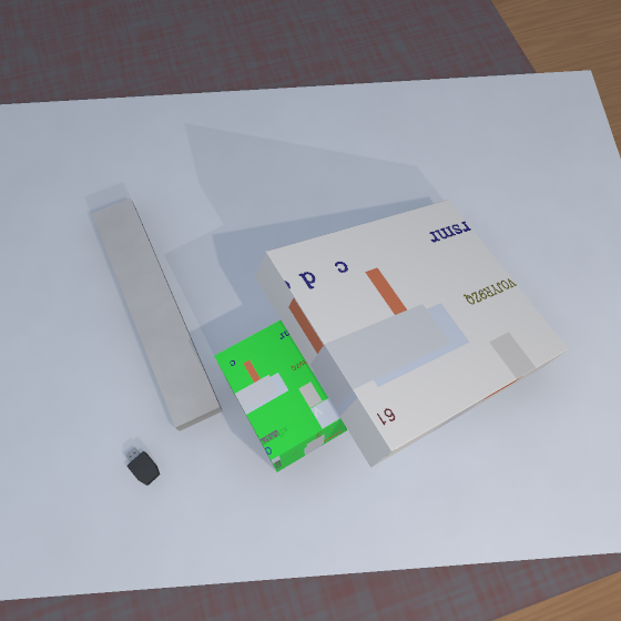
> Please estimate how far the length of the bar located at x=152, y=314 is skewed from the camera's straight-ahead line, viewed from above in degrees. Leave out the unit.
25
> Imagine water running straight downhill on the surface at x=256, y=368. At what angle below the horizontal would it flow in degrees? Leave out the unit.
0
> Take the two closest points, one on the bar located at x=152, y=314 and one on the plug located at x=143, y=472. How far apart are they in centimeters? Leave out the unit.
2.6
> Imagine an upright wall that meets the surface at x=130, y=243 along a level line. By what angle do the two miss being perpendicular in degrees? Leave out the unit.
0
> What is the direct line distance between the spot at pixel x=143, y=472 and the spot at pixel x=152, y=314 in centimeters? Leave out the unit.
11.4
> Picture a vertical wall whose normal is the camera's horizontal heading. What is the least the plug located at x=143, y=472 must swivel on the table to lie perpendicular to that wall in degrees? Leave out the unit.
43
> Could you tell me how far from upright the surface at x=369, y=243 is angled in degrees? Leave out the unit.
68
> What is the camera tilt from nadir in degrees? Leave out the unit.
22
